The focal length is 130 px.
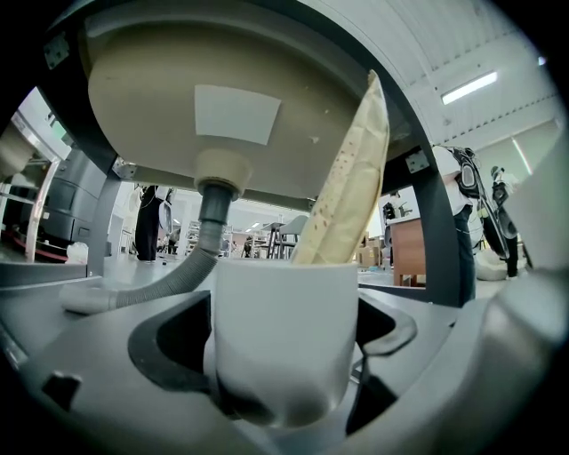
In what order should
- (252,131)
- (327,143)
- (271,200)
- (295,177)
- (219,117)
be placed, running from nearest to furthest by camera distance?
(219,117) → (252,131) → (327,143) → (295,177) → (271,200)

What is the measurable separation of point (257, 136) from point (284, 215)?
611.3 cm

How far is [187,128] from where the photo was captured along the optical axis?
11.1cm

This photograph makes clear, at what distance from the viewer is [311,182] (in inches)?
9.47

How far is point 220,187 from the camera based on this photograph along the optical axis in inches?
6.17

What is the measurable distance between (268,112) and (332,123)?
77 mm

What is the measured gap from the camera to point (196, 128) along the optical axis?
0.357ft

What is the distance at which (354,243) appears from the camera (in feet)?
0.239

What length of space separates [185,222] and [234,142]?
19.714 feet

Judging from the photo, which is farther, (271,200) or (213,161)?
(271,200)

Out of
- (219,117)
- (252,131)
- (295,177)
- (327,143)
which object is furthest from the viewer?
(295,177)

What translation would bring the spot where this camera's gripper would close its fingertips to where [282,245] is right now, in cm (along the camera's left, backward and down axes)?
(3.7, -166.8, 19.5)

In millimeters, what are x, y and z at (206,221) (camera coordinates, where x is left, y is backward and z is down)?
(93, -148, -7)

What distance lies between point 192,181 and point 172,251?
5.990 m

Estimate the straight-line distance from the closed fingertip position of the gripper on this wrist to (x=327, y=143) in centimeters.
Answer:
17.6

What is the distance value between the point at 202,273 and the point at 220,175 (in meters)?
0.117

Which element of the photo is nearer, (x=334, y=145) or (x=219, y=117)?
(x=219, y=117)

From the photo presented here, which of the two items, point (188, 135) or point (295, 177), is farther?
point (295, 177)

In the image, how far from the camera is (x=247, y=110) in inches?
4.10

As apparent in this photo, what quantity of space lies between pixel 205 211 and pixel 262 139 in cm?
10.8

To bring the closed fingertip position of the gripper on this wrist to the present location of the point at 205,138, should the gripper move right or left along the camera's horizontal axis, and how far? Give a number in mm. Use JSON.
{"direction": "left", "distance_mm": 98}

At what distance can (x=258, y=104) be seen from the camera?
0.329ft

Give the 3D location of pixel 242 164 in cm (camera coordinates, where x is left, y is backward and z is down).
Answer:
(5.5, -16.1, -8.1)

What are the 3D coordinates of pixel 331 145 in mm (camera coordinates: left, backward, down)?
(-63, -159, -110)

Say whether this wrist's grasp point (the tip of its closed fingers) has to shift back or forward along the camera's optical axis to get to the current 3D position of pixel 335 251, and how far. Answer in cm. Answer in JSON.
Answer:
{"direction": "back", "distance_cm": 3.9}

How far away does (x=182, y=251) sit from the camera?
449.9 centimetres

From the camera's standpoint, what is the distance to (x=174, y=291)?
112 mm
